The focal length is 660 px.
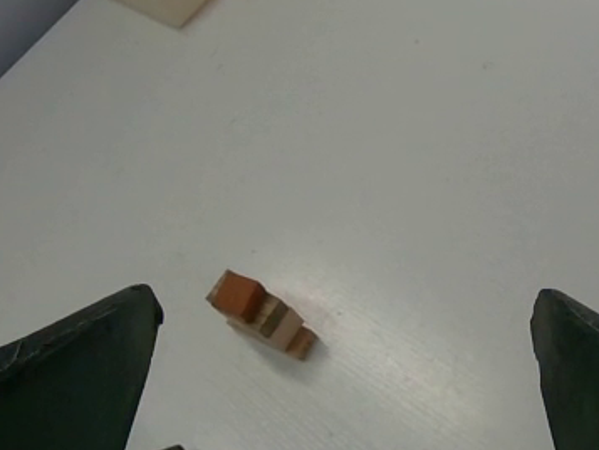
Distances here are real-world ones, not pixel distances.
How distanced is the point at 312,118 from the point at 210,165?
11.4 cm

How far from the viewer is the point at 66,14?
96.1cm

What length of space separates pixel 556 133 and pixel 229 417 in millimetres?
362

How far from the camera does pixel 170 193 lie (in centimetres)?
67.8

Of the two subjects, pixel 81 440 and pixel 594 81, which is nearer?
pixel 81 440

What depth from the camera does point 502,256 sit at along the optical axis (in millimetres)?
514

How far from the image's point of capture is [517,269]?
503 mm

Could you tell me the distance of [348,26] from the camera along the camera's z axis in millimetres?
707

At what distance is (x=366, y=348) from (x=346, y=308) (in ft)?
0.131

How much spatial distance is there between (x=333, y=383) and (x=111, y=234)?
293 millimetres

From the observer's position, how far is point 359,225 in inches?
22.72

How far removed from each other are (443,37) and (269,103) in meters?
0.191

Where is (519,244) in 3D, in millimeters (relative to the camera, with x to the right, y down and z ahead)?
(176, 15, 513)

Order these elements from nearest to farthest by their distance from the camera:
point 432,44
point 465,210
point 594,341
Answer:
point 594,341, point 465,210, point 432,44

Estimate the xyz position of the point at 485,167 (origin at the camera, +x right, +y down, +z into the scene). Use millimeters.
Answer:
(162, -50, 559)

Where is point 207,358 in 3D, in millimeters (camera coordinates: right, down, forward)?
(-77, 113, 570)

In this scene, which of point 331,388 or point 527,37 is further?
point 527,37

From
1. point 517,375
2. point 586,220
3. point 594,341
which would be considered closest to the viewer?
point 594,341

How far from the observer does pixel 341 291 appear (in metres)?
0.553

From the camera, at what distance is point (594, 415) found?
10.4 cm

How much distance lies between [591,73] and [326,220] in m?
0.273

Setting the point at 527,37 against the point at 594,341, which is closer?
the point at 594,341

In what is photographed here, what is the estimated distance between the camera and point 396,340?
0.513 m
